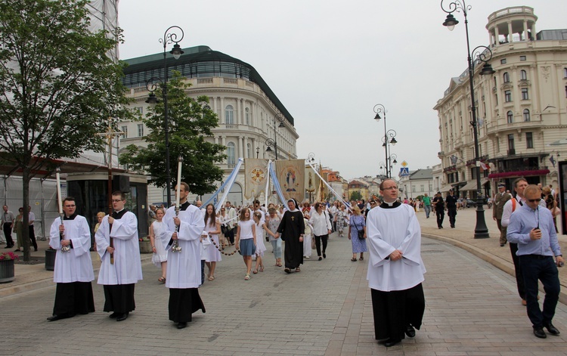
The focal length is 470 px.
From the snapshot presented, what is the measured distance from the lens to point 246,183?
19750mm

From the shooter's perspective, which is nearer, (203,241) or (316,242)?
(203,241)

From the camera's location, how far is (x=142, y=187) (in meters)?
21.1

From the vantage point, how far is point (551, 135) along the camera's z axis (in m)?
59.1

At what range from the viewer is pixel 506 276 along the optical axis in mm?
9633

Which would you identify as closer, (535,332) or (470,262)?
(535,332)

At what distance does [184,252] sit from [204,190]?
25.2m

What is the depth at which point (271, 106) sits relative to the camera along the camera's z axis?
7238 centimetres

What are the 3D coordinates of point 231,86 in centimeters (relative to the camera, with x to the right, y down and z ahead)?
(-686, -1211, 6159)

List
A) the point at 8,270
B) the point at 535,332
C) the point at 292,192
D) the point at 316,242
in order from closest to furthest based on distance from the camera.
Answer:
the point at 535,332, the point at 8,270, the point at 316,242, the point at 292,192

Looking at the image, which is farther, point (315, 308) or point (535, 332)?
point (315, 308)

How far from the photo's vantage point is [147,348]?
18.5 feet

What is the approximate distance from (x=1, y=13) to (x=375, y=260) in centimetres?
1346

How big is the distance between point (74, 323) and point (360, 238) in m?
8.44

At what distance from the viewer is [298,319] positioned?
6.82 m

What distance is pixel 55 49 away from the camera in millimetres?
14320

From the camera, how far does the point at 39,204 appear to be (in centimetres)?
2447

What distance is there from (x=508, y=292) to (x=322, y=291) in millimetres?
3288

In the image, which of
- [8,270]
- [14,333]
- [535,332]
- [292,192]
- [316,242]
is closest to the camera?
[535,332]

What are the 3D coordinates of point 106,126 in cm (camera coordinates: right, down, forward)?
(-609, -177, 1598)

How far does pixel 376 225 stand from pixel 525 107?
6309cm

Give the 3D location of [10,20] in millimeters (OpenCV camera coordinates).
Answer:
(-8098, -4659, 13781)

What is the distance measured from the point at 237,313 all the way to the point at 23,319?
348cm
